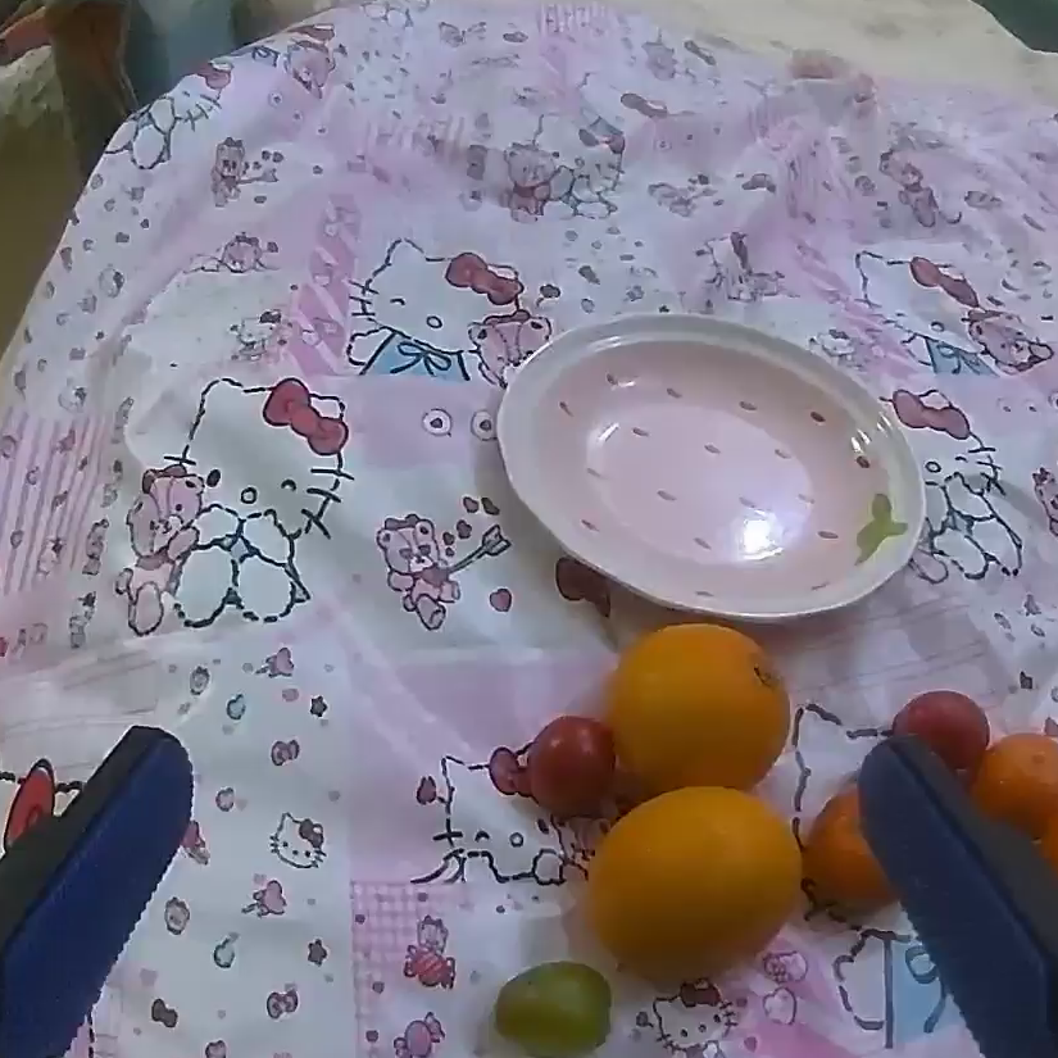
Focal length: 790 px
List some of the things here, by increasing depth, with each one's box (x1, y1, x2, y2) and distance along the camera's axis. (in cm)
- large orange fruit: [586, 787, 802, 986], 19.0 cm
- large orange fruit: [803, 785, 893, 911], 21.9 cm
- large orange fruit: [608, 625, 789, 794], 23.3 cm
- pink plate: [498, 315, 925, 621], 37.2 cm

